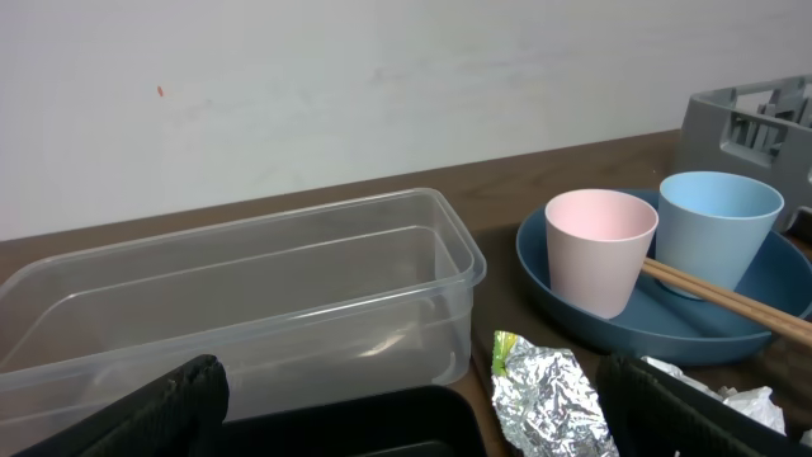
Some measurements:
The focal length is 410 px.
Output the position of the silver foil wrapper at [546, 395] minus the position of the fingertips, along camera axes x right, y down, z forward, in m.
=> [0.081, 0.064, 0.146]
